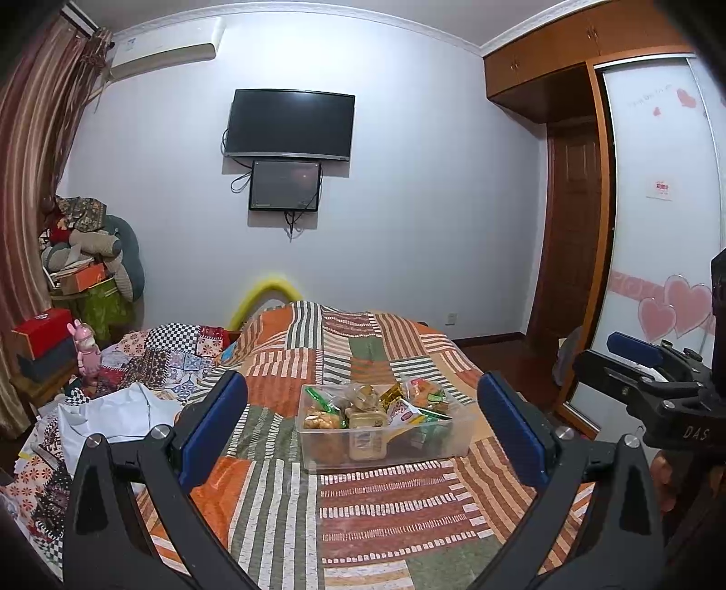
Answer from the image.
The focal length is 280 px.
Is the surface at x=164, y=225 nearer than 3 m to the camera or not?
Yes
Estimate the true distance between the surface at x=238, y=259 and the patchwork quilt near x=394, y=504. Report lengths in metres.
1.5 m
